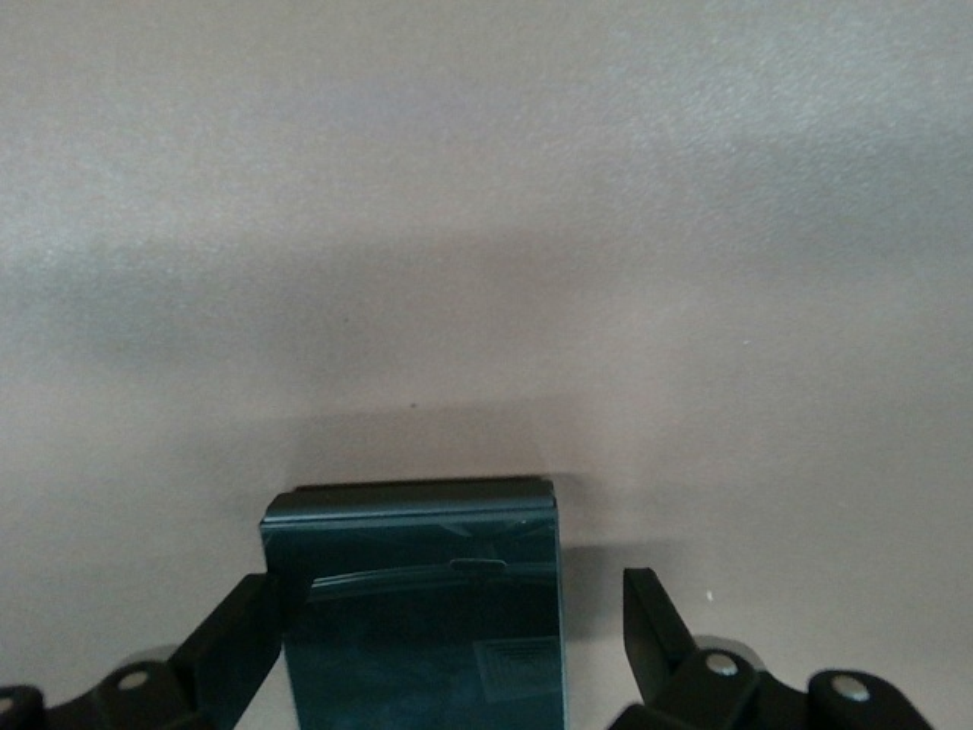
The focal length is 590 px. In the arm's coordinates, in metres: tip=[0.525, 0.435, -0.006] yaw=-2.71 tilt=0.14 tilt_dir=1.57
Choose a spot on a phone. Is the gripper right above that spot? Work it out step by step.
Phone: at (418, 610)
Where the gripper would land: (451, 581)
Gap right in the picture ~ -0.004 m
Gap up in the picture ~ 0.007 m (measured in the arm's xy plane; from this camera angle, the point appears below the landing spot)
Picture right, in the arm's axes = (cos(yaw), sin(yaw)) = (cos(-2.71), sin(-2.71)) = (-0.908, -0.418)
Picture up, in the arm's axes = (-sin(yaw), cos(yaw)) = (0.418, -0.908)
Move = gap right * picture right + gap up * picture up = -0.004 * (-0.908, -0.418) + 0.007 * (0.418, -0.908) = (0.007, -0.005) m
Target = tip + move = (0.525, 0.435) + (0.007, -0.005) = (0.532, 0.430) m
Length of the move = sqrt(0.007**2 + (-0.005)**2) = 0.009 m
Lined up (within 0.02 m)? 0.009 < 0.02, so yes
